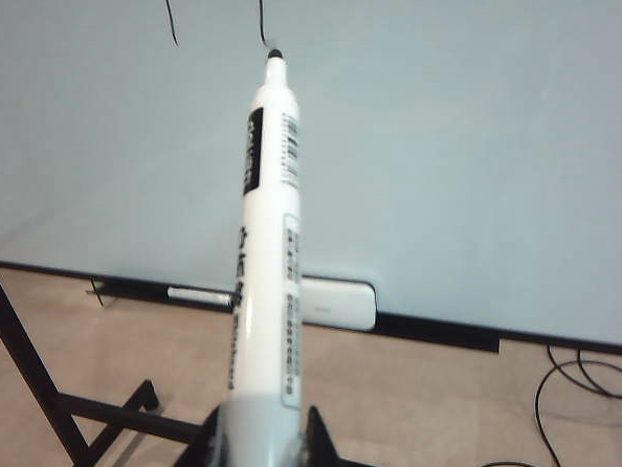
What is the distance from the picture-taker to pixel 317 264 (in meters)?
0.601

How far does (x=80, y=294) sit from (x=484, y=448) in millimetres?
1673

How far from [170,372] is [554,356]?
1174mm

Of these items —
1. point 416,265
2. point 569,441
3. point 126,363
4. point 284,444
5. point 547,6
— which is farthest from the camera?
point 126,363

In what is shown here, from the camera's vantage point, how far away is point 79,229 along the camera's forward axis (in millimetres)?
733

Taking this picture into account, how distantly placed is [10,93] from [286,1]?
1.382 ft

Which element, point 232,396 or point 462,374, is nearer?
point 232,396

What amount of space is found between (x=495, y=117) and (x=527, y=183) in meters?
0.073

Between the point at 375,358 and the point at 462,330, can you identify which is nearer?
the point at 462,330

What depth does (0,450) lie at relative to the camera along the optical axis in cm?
136.0

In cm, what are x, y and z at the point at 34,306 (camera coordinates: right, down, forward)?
(-116.3, 30.6, 201.4)

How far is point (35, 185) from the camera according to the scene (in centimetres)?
71.6

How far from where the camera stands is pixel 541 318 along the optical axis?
1.734ft

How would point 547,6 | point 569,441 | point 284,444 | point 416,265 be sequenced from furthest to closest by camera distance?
point 569,441 > point 416,265 > point 547,6 > point 284,444

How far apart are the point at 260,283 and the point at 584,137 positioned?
0.417m

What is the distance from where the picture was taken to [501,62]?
0.412 meters

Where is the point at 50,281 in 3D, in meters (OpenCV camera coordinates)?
(-1.176, 0.215, 2.167)

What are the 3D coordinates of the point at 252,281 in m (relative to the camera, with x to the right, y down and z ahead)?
(-0.012, 0.010, 0.102)

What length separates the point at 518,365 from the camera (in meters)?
1.374

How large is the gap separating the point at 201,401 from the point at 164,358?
10.31 inches

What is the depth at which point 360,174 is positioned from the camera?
0.515 metres

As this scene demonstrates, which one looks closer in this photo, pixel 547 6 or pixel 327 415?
pixel 547 6

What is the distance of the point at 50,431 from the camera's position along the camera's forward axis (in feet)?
4.578
